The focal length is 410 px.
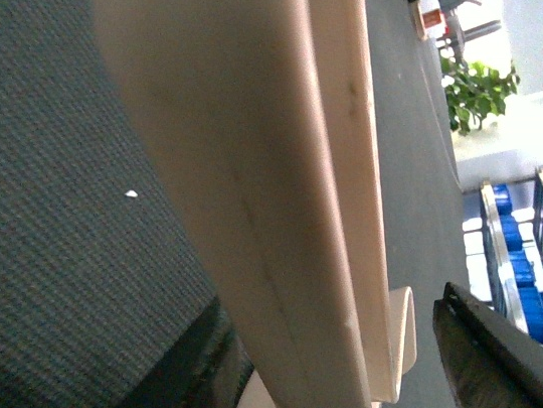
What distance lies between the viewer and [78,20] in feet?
0.428

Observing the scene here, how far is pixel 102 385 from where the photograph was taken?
11.4cm

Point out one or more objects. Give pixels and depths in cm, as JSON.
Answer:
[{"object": "handle", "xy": [267, 207], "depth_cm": 5.4}]

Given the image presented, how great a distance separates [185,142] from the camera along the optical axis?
0.052 metres

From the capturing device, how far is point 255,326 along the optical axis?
69mm

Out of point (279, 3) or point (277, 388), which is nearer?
point (279, 3)

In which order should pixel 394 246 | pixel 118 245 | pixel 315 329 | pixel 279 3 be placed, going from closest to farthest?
1. pixel 279 3
2. pixel 315 329
3. pixel 118 245
4. pixel 394 246

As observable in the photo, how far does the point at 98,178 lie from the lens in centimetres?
12.6

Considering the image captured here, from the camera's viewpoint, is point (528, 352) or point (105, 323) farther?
point (105, 323)

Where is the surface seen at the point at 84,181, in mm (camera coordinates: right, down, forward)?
(-55, -7, 122)

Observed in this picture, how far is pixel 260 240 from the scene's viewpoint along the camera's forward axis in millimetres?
58

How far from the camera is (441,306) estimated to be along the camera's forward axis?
0.094 metres

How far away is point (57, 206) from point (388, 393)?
134mm

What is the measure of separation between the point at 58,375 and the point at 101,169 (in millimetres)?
59

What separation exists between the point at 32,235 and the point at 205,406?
2.57 inches

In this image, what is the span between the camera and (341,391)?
0.247 feet

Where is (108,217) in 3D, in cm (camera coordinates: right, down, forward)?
(-5.0, 0.4, 12.6)

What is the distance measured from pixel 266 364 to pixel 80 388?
63 mm
